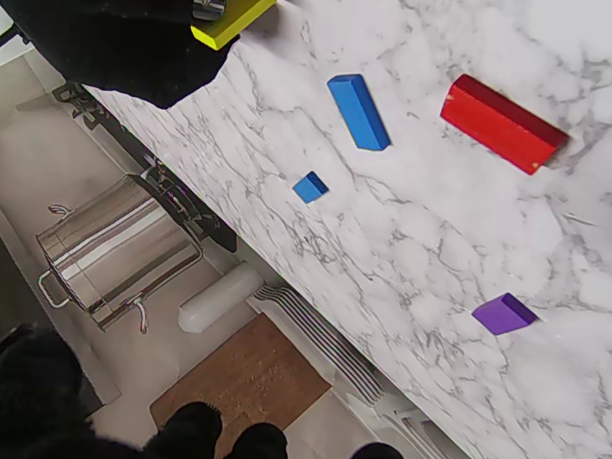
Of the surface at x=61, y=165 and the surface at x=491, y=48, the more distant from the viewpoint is the surface at x=61, y=165.
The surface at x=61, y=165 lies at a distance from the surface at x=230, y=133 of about 676 mm.
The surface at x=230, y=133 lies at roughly 443 mm from the camera.
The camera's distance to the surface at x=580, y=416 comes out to 321 mm.
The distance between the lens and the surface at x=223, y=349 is 728 mm.
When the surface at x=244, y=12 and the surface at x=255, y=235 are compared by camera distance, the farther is the surface at x=255, y=235.
